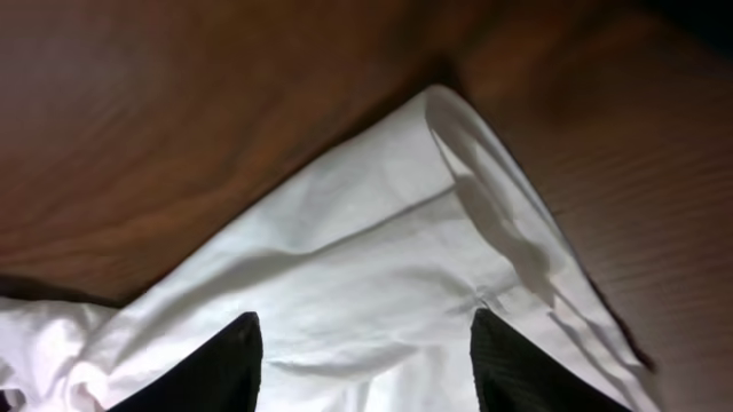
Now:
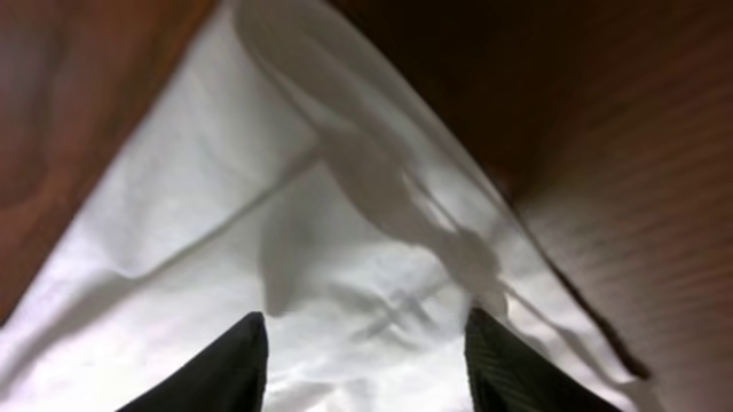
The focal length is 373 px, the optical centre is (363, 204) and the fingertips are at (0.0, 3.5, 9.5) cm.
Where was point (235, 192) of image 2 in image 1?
[391, 205]
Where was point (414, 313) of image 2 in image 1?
[492, 302]
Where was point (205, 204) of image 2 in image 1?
[370, 210]
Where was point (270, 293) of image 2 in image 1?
[397, 273]
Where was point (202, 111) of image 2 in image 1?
[388, 155]
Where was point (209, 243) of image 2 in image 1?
[366, 234]
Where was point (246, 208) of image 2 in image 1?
[396, 215]
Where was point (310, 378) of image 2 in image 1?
[404, 340]
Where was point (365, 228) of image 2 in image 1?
[472, 236]
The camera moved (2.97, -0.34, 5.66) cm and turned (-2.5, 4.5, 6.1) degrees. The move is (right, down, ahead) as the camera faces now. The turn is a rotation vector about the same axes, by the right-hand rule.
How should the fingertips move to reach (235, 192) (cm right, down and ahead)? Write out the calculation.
Match in image 1: (391, 205)
Lens distortion: small
Corrected for the turn = (391, 205) rotated by (2.5, -4.5, -6.1) degrees = (361, 187)
Parallax in x = 361 - 235 = 126 px
Pixels from centre = 361 - 363 = -2 px
Depth = (focal length · move right - pixels from centre · move ahead) / parallax = (373 · 2.97 - (-2) · 5.66) / 126 = (1107.81 - (-11.32)) / 126 = 1119.13 / 126 = 8.9 cm
Right of the camera = (x - centre x) · depth / focal length = (235 - 363) · 8.9 / 373 = -3.1 cm
Down from the camera = (y - centre y) · depth / focal length = (192 - 204) · 8.9 / 373 = -0.3 cm
From the fingertips = (right, down, depth) - fingertips = (-3.1, -0.3, 8.9) - (0.0, 3.5, 9.5) = (-3.1, -3.8, -0.6) cm
Is that point where the fingertips would close? no
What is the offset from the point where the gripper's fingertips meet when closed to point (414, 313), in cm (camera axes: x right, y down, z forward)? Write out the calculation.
Match in image 1: (492, 302)
Lens distortion: small
Corrected for the turn = (492, 302) rotated by (2.5, -4.5, -6.1) degrees = (467, 270)
Parallax in x = 467 - 414 = 53 px
Pixels from centre = 467 - 363 = 104 px
Depth = (focal length · move right - pixels from centre · move ahead) / parallax = (373 · 2.97 - 104 · 5.66) / 53 = (1107.81 - 588.64) / 53 = 519.17 / 53 = 9.8 cm
Right of the camera = (x - centre x) · depth / focal length = (414 - 363) · 9.8 / 373 = 1.3 cm
Down from the camera = (y - centre y) · depth / focal length = (313 - 204) · 9.8 / 373 = 2.9 cm
From the fingertips = (right, down, depth) - fingertips = (1.3, 2.9, 9.8) - (0.0, 3.5, 9.5) = (1.3, -0.6, 0.3) cm
Is that point where the fingertips would close? maybe
